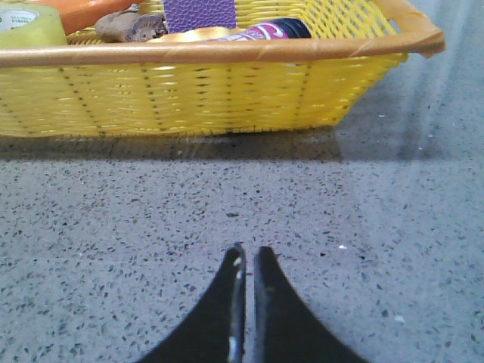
For the yellow basket seen at (228, 90), what's the left/right correction for the gripper? A rough figure will do.
Answer: 8mm left.
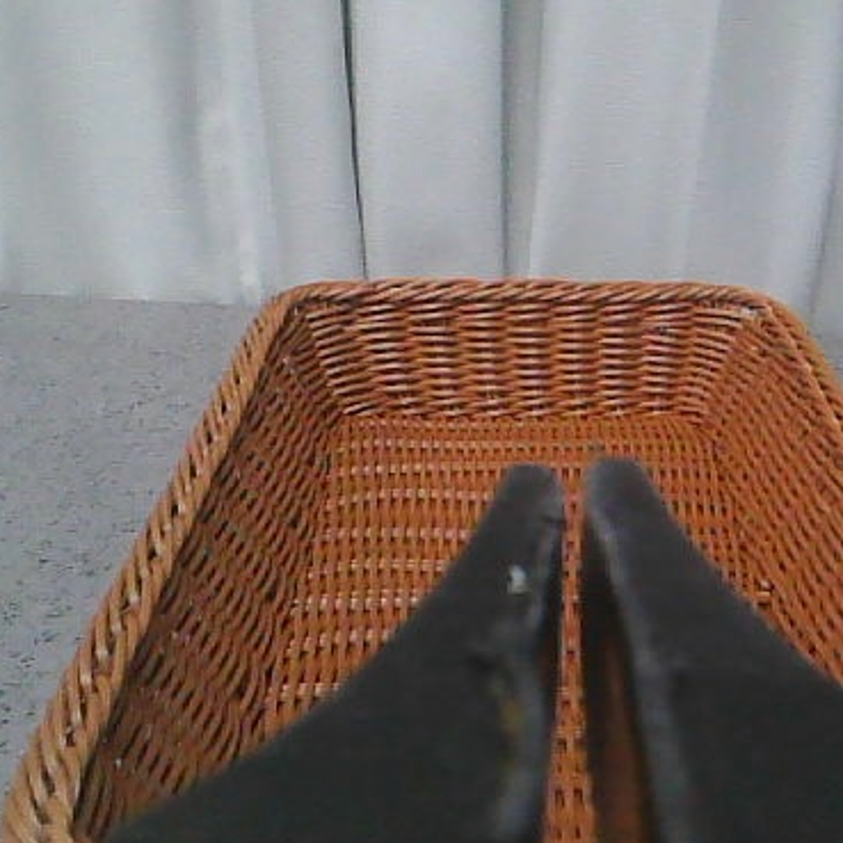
For the brown wicker basket seen at (295, 437), what's the left/right correction for the gripper?
(A) 107mm left (B) 107mm right
Answer: A
